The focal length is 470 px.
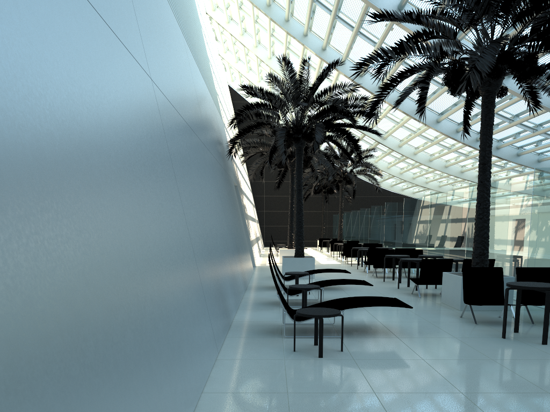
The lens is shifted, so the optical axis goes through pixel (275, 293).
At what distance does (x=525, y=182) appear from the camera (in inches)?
385

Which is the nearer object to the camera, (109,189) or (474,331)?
(109,189)

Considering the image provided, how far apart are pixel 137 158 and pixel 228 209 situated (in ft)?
25.7

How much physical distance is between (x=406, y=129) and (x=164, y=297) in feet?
73.1

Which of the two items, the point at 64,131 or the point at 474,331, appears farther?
the point at 474,331

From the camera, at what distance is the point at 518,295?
6.91 metres

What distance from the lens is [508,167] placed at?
22.8 m

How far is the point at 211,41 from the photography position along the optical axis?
24.4 m

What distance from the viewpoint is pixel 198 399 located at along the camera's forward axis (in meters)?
4.19

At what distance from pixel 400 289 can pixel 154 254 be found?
9.09 metres

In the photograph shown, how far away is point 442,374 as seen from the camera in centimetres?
498

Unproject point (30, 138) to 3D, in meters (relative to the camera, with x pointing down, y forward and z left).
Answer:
(-0.70, 2.10, 1.10)

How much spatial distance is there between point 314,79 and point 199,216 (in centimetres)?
1970

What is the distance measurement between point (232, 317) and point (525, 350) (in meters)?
4.34

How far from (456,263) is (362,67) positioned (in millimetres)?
5385

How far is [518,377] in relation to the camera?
16.0 feet

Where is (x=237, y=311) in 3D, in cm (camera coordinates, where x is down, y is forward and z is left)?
(35, 868, 69)

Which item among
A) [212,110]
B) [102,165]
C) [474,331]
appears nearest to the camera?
[102,165]

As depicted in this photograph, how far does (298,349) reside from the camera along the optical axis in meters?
5.99

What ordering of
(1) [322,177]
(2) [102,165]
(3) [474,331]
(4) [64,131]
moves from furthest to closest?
(1) [322,177] → (3) [474,331] → (2) [102,165] → (4) [64,131]

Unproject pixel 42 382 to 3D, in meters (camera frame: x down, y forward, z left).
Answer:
(0.34, 1.76, 0.88)

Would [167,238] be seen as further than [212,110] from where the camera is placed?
No

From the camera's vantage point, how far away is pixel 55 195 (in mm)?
2221
